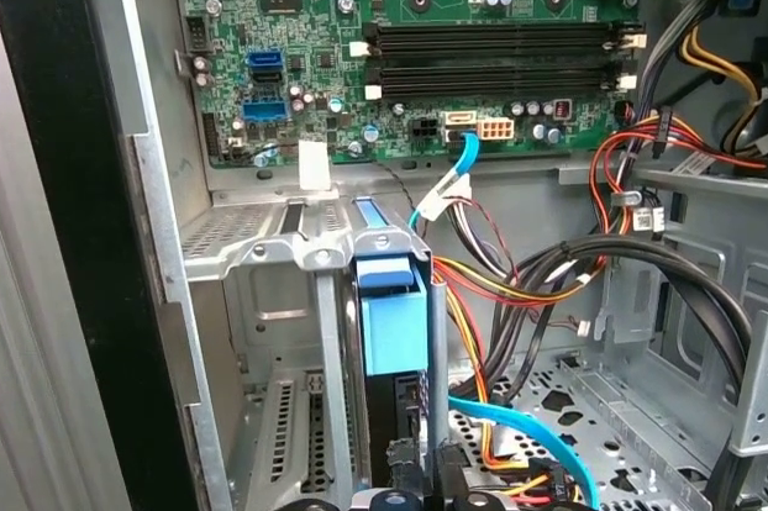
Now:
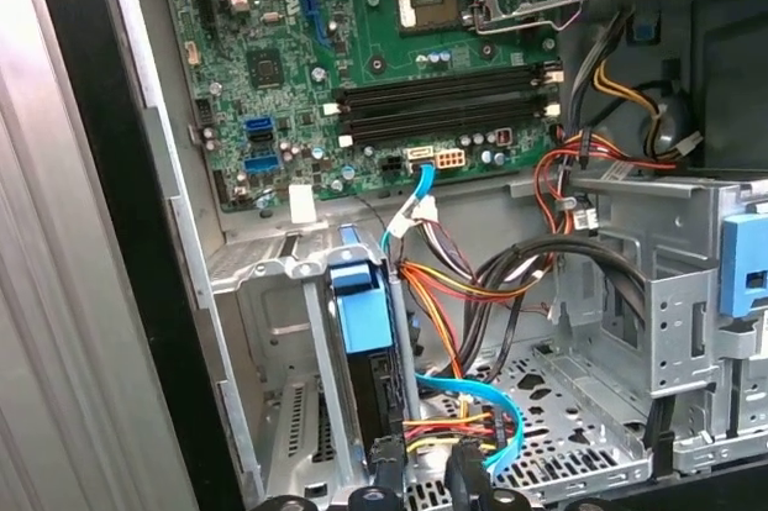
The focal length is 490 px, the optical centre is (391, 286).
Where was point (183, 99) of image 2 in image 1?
[170, 14]
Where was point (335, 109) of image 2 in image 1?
[364, 50]
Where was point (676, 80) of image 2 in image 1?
[767, 63]
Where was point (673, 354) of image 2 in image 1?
out of view
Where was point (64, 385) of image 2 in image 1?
[2, 359]
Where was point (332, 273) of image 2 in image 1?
[359, 266]
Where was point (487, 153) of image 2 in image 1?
[539, 127]
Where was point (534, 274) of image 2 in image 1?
[579, 278]
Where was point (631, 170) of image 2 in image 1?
[709, 166]
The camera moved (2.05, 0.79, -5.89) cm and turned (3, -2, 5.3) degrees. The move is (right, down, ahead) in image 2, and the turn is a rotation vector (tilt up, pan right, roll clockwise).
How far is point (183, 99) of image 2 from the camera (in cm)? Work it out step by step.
Match in image 1: (170, 14)
Lens distortion: small
Corrected for the turn = (170, 14) rotated by (-3, 2, -5.3) degrees = (174, 70)
Disparity in y = 70 - 99 = -29 px
Pixels from centre = 70 - 286 = -216 px
Depth = (focal length * move down - pixels from centre * move ahead) / disparity = (490 * 0.79 - (-216) * (-5.89)) / (-29) = (387.1 - 1272.24) / (-29) = -885.14 / (-29) = 30.5 cm
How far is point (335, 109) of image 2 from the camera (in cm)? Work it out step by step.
Match in image 1: (364, 50)
Lens distortion: small
Corrected for the turn = (364, 50) rotated by (-3, 2, -5.3) degrees = (362, 84)
Disparity in x = 362 - 335 = 27 px
Pixels from centre = 362 - 391 = -29 px
Depth = (focal length * move right - pixels from centre * move ahead) / disparity = (490 * 2.05 - (-29) * (-5.89)) / 27 = (1004.5 - 170.81) / 27 = 833.69 / 27 = 30.9 cm
